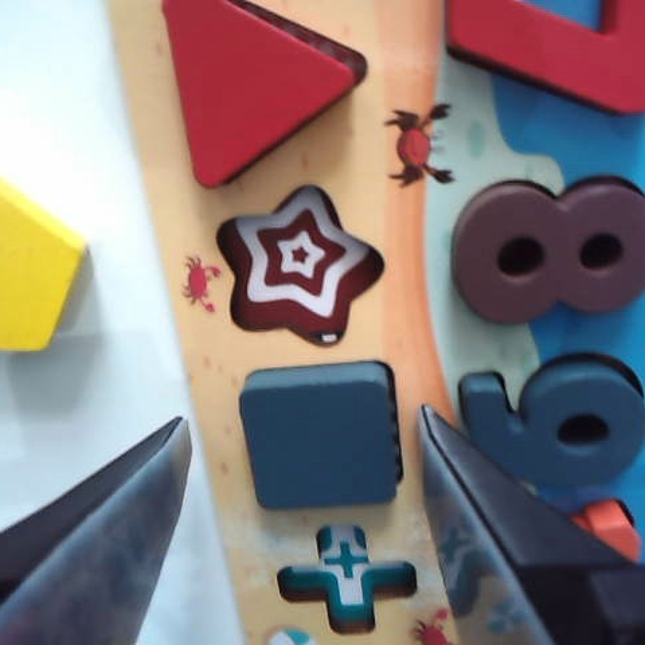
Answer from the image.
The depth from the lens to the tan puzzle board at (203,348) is 13.6cm.
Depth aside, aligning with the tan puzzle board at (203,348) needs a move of 2.2cm to the left and 1.7cm up.
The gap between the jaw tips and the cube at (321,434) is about 0.5cm.
